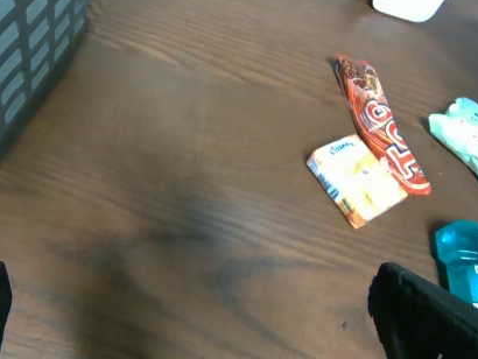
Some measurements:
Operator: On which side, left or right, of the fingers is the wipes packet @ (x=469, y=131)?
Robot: right
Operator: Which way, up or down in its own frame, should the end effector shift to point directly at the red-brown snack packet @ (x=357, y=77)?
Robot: down
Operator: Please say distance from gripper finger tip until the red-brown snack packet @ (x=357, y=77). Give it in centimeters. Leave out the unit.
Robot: 38.2
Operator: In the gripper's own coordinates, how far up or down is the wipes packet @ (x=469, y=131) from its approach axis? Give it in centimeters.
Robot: down 8.2
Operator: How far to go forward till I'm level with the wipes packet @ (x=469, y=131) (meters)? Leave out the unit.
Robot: 0.288
